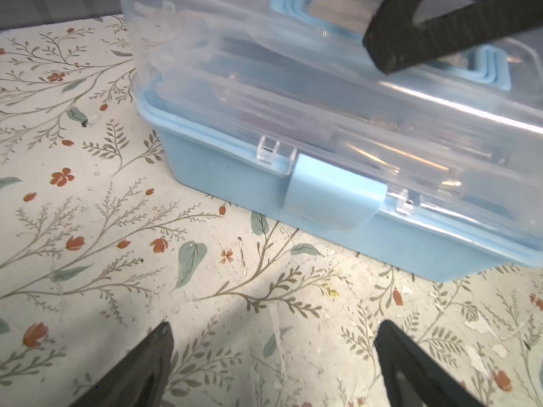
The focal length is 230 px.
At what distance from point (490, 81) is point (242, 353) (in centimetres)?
18.5

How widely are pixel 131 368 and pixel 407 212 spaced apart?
0.13 meters

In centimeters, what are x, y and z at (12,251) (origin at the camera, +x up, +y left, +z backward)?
(-3.0, 17.3, -15.6)

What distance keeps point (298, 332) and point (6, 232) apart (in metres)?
0.21

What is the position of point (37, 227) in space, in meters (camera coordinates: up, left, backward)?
(-0.016, 0.166, -0.166)

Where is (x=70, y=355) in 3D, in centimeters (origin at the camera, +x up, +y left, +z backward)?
(-8.1, 11.5, -13.2)

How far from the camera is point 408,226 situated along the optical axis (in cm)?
13.6

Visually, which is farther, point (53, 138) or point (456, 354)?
point (53, 138)

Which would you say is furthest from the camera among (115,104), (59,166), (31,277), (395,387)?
(115,104)

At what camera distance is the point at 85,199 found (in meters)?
0.18

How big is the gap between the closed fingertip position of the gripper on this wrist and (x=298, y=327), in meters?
0.07

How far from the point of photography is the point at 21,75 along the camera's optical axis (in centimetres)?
23.9

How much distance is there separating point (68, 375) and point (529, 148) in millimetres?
251

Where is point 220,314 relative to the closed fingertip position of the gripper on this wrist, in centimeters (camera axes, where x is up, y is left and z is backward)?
(-1.8, 3.5, -5.9)

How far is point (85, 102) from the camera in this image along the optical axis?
233 mm

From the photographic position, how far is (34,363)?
12.9cm

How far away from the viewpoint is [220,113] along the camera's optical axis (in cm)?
13.1

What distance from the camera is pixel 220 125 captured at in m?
0.13

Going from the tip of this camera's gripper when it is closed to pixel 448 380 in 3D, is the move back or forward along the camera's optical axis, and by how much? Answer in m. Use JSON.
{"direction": "back", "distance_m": 0.030}

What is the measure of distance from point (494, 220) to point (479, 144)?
44 mm

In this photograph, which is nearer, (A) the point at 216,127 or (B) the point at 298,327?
(A) the point at 216,127

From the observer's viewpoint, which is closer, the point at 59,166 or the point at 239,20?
the point at 239,20

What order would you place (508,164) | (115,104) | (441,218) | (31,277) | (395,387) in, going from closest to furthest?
(395,387) < (508,164) < (441,218) < (31,277) < (115,104)

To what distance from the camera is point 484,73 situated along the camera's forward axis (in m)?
0.10

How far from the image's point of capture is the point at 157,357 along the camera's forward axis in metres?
0.08

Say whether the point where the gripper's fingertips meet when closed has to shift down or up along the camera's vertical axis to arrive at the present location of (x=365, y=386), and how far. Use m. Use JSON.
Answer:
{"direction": "down", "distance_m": 0.057}

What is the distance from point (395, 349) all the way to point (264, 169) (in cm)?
9.8
